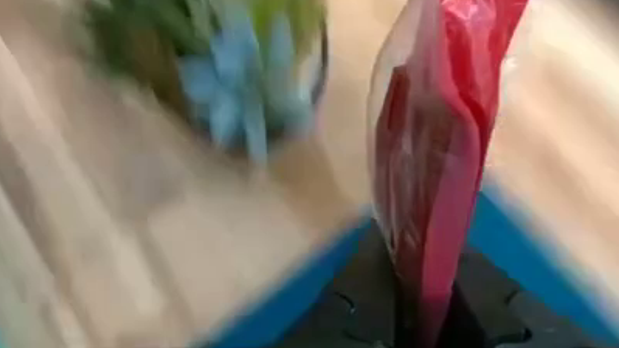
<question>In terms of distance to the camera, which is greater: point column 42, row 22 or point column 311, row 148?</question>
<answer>Point column 42, row 22.</answer>
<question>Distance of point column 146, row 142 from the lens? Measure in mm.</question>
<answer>Approximately 333 millimetres.</answer>
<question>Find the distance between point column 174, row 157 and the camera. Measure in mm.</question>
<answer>Approximately 328 millimetres.</answer>
